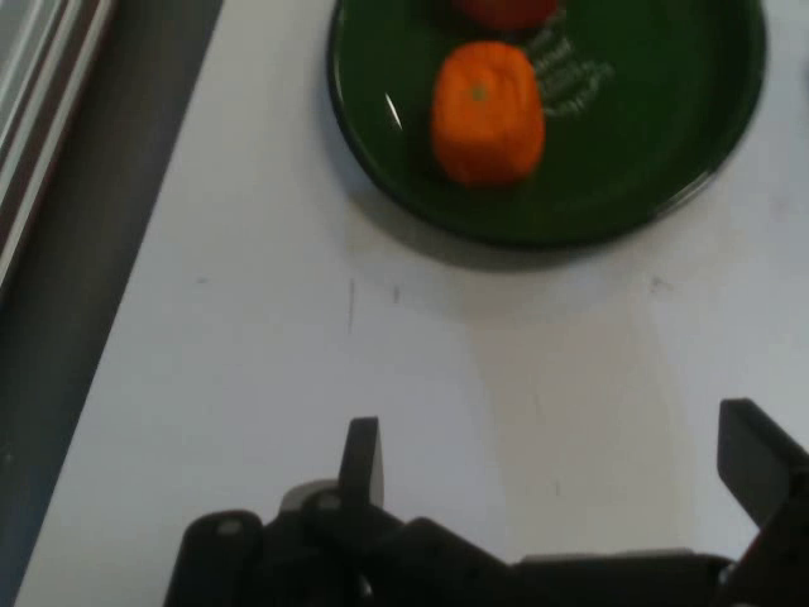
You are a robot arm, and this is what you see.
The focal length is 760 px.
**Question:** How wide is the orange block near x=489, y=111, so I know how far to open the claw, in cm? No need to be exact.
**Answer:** 6 cm

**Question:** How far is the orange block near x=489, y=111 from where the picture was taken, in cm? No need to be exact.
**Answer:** 37 cm

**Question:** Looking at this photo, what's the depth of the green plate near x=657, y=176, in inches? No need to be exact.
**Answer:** 15 in

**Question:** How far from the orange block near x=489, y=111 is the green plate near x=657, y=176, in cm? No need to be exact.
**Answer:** 9 cm

